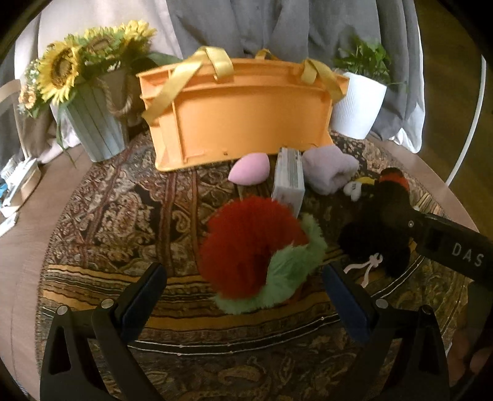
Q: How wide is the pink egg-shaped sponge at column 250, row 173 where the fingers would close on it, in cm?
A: 4.6 centimeters
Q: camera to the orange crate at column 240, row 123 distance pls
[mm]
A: 233 millimeters
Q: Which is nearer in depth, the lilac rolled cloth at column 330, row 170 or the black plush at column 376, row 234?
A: the black plush
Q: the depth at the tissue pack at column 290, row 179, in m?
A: 0.161 meters
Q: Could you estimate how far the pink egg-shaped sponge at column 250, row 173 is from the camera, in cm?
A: 21.6 centimeters
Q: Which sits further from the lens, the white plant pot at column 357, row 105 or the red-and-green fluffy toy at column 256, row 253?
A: the white plant pot
